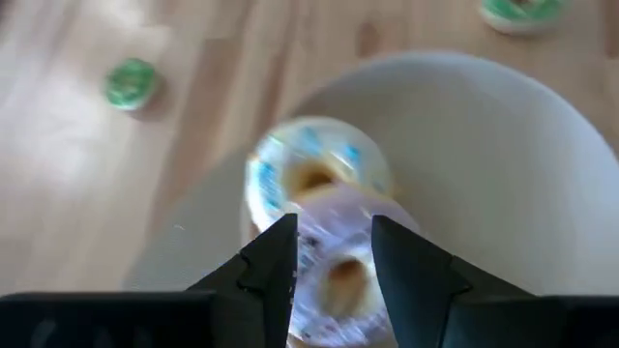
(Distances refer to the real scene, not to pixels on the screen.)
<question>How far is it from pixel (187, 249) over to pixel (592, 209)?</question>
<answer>around 9.7 in</answer>
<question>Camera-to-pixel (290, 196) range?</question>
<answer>around 6.7 in</answer>
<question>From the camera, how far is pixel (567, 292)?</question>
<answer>around 6.2 in</answer>
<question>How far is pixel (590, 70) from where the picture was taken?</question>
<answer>around 8.1 in</answer>
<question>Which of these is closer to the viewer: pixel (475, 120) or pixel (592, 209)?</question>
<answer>pixel (592, 209)</answer>
